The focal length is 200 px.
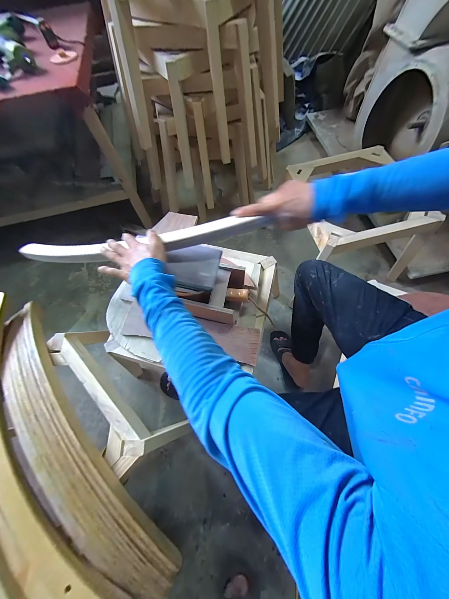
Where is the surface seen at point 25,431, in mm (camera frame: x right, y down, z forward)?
(-476, 315, 495)

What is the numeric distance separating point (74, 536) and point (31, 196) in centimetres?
126.6

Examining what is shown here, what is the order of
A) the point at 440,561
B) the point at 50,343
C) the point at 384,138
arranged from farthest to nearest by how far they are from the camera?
the point at 384,138, the point at 50,343, the point at 440,561

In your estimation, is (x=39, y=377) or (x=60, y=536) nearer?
(x=60, y=536)

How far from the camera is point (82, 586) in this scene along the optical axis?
39.2cm

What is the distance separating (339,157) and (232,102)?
0.51 m

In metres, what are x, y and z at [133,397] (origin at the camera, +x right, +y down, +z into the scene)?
(-0.415, 0.450, 0.943)

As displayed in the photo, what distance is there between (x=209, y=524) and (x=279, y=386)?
553mm

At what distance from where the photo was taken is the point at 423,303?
1.959 feet

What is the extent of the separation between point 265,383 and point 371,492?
78.7 centimetres

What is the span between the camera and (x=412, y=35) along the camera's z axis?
0.79m

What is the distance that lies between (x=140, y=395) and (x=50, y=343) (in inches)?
18.44

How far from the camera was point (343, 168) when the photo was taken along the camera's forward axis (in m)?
0.93

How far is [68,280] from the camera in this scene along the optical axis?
116.0 cm

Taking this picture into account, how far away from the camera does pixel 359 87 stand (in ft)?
4.21

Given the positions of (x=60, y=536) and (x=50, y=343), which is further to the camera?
(x=50, y=343)

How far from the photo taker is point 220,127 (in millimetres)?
782

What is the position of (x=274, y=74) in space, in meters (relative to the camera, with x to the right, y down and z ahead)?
(0.218, -0.969, 0.861)

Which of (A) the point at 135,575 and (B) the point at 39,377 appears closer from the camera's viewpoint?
(A) the point at 135,575

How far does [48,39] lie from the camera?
0.73 m

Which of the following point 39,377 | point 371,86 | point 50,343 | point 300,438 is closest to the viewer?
point 300,438

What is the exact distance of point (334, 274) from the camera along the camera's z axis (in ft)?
1.90

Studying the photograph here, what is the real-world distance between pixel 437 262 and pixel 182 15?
1.39 meters
